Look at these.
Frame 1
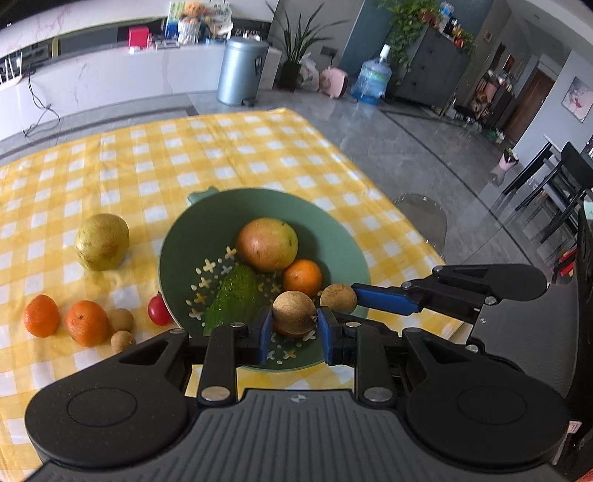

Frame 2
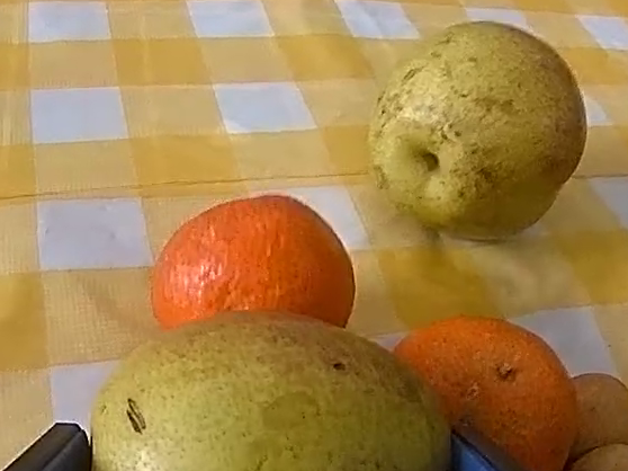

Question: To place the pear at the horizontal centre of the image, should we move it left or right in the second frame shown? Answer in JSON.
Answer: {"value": "left"}

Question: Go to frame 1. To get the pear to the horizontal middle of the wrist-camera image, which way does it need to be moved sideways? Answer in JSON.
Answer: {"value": "right"}

